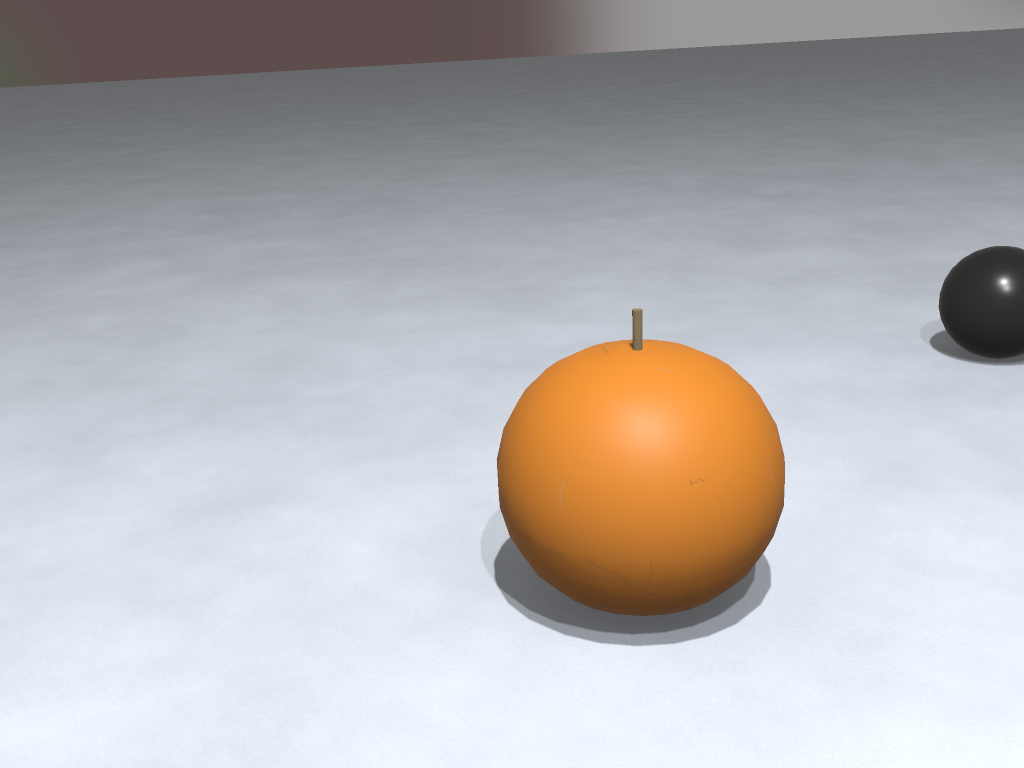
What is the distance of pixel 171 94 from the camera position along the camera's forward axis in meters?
2.912

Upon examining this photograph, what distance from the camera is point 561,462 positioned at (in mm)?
249

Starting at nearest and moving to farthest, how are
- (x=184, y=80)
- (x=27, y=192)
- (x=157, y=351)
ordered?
(x=157, y=351)
(x=27, y=192)
(x=184, y=80)

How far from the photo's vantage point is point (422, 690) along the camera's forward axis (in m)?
0.251

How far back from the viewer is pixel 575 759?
22.5 centimetres

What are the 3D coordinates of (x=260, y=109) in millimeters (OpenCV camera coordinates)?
(-511, -558, 2175)

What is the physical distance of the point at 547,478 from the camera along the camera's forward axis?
0.251 metres

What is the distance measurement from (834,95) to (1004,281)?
1504 millimetres

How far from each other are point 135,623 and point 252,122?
1.703 m

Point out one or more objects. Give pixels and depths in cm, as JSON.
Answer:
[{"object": "ball", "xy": [986, 302], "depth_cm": 43.7}]

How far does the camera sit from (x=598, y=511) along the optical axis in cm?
24.4

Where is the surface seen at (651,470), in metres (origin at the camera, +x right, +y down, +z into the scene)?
(0.032, 0.020, 0.242)

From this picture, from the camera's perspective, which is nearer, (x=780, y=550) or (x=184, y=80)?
(x=780, y=550)

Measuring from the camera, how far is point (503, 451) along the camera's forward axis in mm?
269

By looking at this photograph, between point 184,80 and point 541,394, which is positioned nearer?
point 541,394

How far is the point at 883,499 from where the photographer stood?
0.335m

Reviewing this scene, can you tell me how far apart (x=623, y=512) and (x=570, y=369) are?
4.1cm

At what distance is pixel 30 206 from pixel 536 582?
0.899 meters
